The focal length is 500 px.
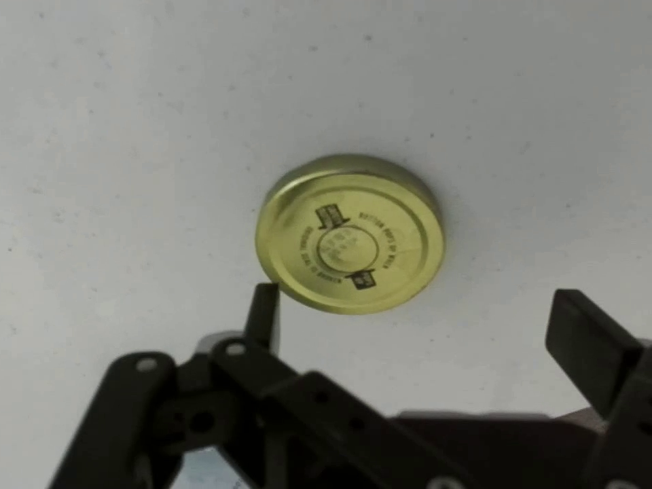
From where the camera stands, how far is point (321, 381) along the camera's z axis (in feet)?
0.31

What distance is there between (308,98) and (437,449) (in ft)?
0.34

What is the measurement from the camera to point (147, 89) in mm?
150

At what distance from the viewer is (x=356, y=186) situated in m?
0.16

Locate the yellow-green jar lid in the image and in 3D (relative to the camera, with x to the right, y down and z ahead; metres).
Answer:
(351, 233), at (0.009, -0.004, 0.171)

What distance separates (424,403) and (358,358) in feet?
0.16

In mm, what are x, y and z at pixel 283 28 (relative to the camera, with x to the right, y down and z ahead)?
(-12, -59, 137)

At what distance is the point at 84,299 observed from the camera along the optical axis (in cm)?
21.3

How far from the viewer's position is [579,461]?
85 millimetres

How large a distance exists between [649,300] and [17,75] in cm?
23.6

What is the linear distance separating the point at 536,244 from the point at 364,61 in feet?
0.30

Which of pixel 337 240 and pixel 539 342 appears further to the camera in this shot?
pixel 539 342

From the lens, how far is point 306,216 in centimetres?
16.8

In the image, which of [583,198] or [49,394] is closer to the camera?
[583,198]

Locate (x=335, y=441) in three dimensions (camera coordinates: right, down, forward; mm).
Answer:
(2, 32, 80)

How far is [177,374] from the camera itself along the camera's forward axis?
0.11m

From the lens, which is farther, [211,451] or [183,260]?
[211,451]

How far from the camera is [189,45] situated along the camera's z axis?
0.463ft
